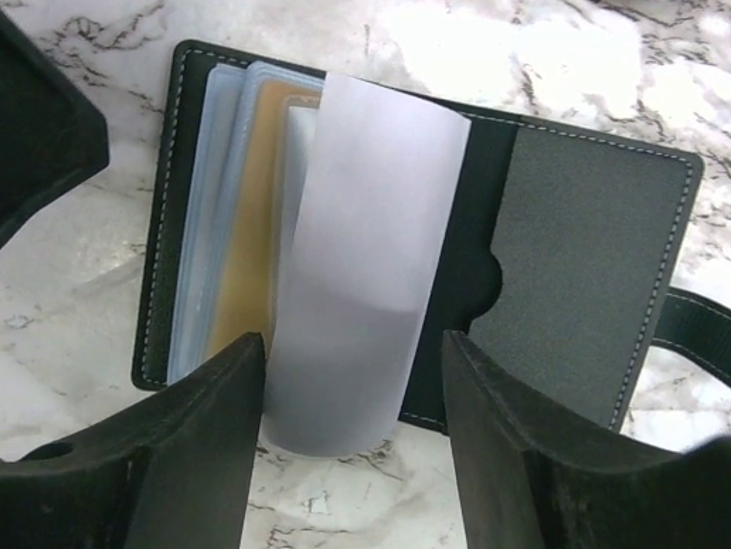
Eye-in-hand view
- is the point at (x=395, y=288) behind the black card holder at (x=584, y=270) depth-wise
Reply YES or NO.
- NO
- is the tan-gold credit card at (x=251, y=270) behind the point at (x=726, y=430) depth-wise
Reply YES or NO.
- NO
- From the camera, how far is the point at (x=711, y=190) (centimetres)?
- 18.5 cm
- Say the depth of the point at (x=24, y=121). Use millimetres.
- 97 mm
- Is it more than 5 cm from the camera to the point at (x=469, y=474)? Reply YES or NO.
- YES
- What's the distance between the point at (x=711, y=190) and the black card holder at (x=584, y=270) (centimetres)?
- 5.9 cm
